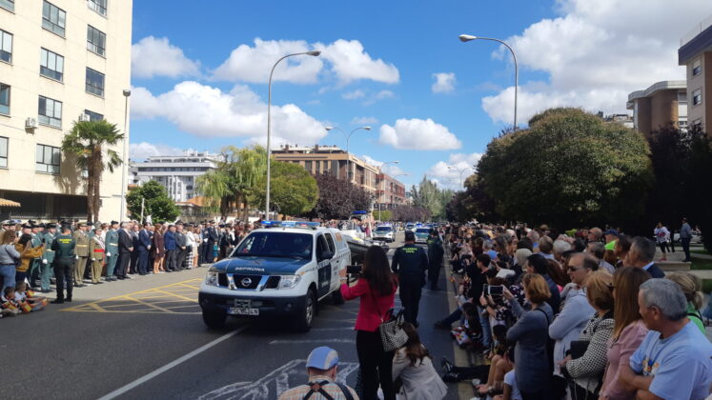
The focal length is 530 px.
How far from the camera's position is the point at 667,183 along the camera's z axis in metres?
27.0

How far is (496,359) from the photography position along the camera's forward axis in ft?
18.2

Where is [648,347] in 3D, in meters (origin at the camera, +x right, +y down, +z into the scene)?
(1.70, 0.86, 3.06)

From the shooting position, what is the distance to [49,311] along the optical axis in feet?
35.8

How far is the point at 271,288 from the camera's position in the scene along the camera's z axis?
8703mm

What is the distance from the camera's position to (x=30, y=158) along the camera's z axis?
30.4 metres

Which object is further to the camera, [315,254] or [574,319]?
[315,254]

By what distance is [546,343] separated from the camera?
15.6 feet

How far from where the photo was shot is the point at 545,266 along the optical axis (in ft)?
19.0

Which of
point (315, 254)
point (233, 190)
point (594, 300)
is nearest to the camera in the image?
point (594, 300)

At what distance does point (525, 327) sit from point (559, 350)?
335mm

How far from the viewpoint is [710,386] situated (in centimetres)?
284

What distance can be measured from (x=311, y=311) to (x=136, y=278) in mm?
10175

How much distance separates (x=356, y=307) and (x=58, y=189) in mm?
27652

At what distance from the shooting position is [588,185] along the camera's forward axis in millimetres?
18766

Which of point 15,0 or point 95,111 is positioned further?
point 95,111

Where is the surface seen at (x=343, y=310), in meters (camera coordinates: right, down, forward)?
(-0.27, 2.43, 11.52)

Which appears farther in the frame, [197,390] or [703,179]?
[703,179]

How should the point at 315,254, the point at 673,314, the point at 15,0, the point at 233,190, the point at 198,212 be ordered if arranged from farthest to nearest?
1. the point at 198,212
2. the point at 233,190
3. the point at 15,0
4. the point at 315,254
5. the point at 673,314

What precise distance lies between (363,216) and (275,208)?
11365mm

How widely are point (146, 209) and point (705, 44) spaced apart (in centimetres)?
6853

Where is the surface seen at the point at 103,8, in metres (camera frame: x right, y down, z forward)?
(-17.45, -13.27, 36.38)

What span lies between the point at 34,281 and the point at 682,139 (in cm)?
3461
